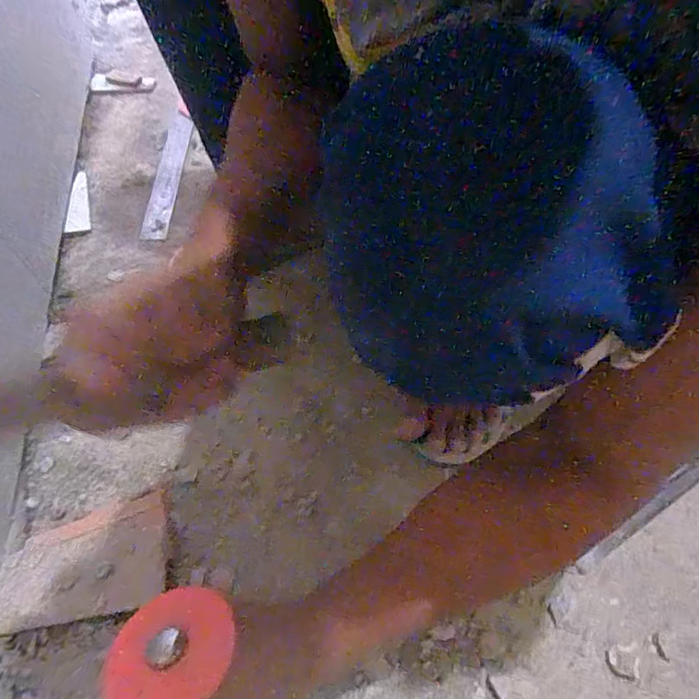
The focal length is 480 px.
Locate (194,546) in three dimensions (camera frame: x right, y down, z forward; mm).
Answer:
(-143, 181, 445)

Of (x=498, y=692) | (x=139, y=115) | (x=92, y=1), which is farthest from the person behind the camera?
(x=92, y=1)

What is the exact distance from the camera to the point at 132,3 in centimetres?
104.3

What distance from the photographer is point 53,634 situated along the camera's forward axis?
39.9 cm

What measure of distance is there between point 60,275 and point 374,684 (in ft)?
1.853

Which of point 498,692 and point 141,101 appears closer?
point 498,692

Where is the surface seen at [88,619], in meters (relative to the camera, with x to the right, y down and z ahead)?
(-0.219, 0.226, 0.406)

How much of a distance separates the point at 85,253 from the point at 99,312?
0.106 meters

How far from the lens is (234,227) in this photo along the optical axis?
0.511 m

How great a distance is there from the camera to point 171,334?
1.841ft

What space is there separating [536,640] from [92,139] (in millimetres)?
885

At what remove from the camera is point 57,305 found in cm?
57.3

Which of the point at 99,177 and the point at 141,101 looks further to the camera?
the point at 141,101

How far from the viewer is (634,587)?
0.435 meters

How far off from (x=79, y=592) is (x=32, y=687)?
2.80 inches

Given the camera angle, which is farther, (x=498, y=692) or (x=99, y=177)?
(x=99, y=177)

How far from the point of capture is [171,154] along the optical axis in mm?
752

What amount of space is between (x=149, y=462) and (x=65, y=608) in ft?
0.447

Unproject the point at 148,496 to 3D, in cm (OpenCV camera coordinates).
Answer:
(-19.2, 14.1, 46.2)

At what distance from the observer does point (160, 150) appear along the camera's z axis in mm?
768

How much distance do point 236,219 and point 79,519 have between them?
1.077ft

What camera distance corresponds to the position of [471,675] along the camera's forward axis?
39.5cm

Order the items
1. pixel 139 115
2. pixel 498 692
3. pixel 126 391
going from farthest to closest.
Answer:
pixel 139 115 > pixel 126 391 > pixel 498 692
